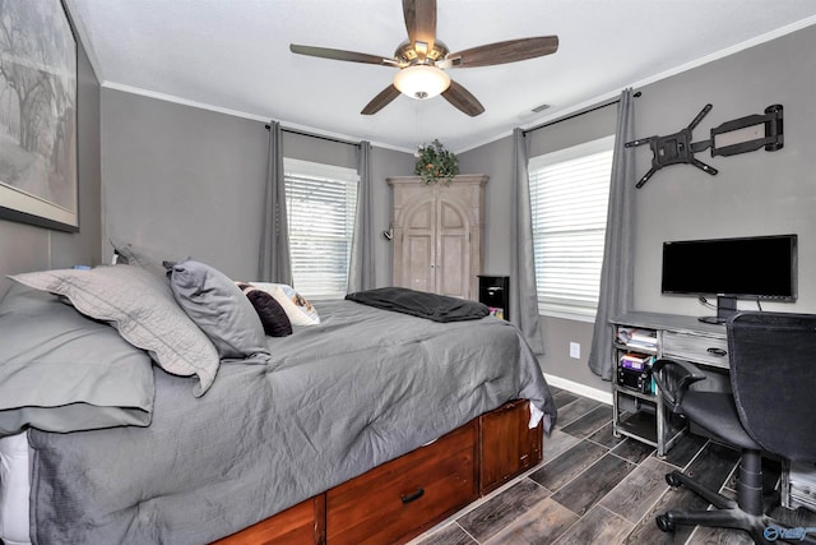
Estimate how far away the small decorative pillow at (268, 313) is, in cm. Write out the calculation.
Endpoints: (249, 284), (280, 337)
Real span ~ 28.7 cm
Span in the image = sqrt((280 - 249)**2 + (337 - 284)**2) = 61 px
Focal length ~ 340 px
Distance = focal length * real span / span in the image = 340 * 28.7 / 61 = 160.0 cm
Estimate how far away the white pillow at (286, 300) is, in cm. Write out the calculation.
Endpoints: (250, 283), (320, 323)
Real span ~ 45.3 cm
Span in the image = sqrt((320 - 250)**2 + (323 - 283)**2) = 81 px
Distance = focal length * real span / span in the image = 340 * 45.3 / 81 = 190.1 cm
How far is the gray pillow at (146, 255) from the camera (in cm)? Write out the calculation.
Endpoints: (110, 244), (174, 263)
Real span ~ 35.6 cm
Span in the image = sqrt((174 - 110)**2 + (263 - 244)**2) = 67 px
Distance = focal length * real span / span in the image = 340 * 35.6 / 67 = 180.7 cm
